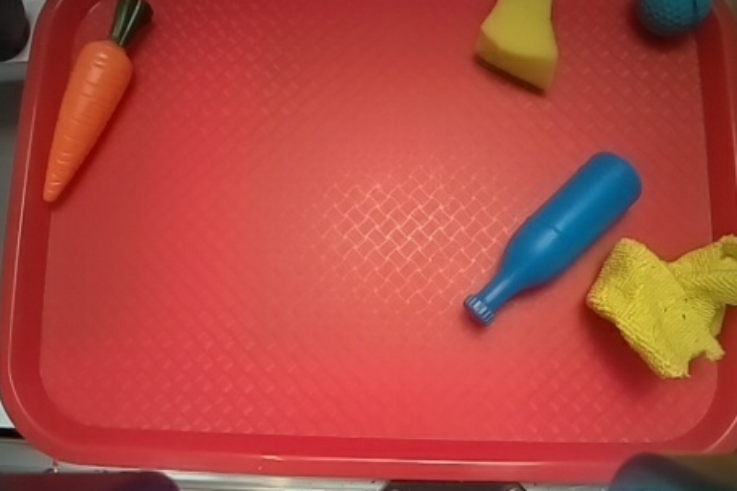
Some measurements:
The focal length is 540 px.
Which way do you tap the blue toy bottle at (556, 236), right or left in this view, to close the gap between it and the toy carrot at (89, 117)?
Left.
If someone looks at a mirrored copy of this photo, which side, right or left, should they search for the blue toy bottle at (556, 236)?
Left.
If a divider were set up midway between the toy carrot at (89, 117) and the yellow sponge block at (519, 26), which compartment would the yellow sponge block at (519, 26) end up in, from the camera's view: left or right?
Right.
